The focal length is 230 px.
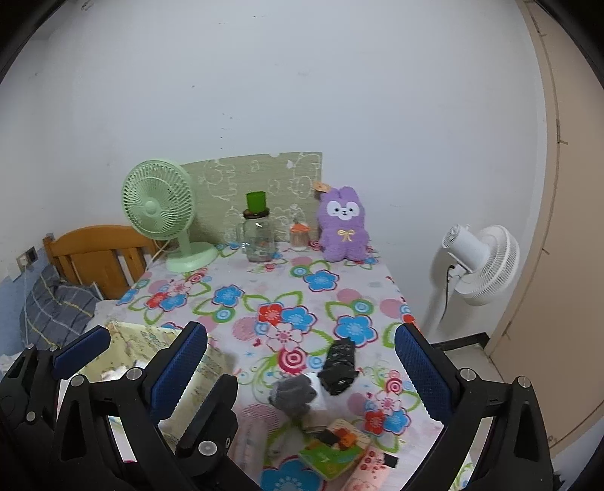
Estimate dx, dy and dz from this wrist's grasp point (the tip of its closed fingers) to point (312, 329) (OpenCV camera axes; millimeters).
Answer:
(21, 91, 278)

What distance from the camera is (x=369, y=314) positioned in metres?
0.432

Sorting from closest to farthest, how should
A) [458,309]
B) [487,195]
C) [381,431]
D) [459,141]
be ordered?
[381,431], [459,141], [487,195], [458,309]

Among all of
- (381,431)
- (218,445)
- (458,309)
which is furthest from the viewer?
(458,309)

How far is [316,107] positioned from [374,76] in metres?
0.212

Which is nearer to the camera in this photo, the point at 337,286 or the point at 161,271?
the point at 337,286

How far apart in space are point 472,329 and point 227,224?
4.447ft

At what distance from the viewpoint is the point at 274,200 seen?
70.1 centimetres

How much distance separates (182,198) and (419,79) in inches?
30.58

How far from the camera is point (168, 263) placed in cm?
62.1

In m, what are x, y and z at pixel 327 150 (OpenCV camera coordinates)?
(0.080, -0.318, 0.627)

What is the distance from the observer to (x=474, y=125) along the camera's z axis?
54.1cm

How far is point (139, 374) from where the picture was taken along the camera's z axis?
63mm

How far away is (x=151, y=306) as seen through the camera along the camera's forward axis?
18.29 inches

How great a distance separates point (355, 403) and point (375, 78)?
0.785 m

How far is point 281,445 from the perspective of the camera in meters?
0.220

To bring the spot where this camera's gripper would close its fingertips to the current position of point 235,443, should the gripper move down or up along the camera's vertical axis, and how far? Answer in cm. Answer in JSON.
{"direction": "down", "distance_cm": 18.3}

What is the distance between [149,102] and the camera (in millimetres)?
516

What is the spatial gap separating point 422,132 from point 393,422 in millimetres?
754

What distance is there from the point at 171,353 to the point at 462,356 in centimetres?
147.3

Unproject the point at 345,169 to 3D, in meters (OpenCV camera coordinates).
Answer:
(0.136, -0.269, 0.653)

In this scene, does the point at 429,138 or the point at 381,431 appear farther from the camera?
the point at 429,138

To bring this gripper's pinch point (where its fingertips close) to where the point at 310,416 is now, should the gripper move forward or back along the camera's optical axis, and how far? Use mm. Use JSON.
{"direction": "forward", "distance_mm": 118}

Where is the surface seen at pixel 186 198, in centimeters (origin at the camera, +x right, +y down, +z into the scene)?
(-27.0, -14.5, 49.2)

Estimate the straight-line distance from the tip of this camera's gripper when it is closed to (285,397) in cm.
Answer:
18.2

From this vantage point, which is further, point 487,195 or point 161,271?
point 487,195

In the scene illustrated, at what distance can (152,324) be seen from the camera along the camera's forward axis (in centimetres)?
41.3
